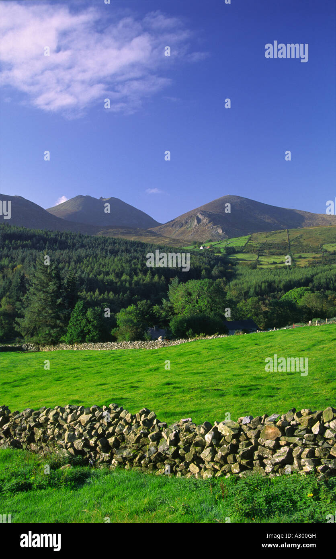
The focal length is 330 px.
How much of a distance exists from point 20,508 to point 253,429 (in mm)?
5134

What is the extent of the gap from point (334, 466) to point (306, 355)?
1206 cm

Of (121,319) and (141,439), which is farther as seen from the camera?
(121,319)

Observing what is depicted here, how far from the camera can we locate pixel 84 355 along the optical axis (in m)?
34.1

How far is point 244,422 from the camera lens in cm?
788

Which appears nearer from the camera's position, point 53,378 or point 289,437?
point 289,437

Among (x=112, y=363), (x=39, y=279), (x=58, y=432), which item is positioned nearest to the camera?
(x=58, y=432)

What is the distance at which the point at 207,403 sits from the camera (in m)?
11.6

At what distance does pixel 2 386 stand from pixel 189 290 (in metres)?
57.4

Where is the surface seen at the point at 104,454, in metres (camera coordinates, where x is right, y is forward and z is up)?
(-1.70, 8.79, -4.69)

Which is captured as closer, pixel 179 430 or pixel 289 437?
pixel 289 437

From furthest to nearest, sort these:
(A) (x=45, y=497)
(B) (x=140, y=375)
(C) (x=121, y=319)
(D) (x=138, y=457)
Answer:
(C) (x=121, y=319), (B) (x=140, y=375), (D) (x=138, y=457), (A) (x=45, y=497)

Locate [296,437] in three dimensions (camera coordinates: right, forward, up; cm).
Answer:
(272, 695, -335)

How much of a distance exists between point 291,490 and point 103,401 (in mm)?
9393

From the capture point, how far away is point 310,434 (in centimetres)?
686

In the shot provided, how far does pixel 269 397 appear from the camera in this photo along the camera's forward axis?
11.5 m

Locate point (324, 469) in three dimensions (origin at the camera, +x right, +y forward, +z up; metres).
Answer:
(3.00, 6.28, -3.63)

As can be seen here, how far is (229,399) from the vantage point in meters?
11.6

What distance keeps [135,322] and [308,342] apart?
3922 centimetres

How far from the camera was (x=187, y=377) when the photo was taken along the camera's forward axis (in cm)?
1683

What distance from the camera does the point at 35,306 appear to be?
67.3m

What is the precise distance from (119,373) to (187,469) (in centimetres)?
1469

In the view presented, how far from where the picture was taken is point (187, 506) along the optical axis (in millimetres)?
5844
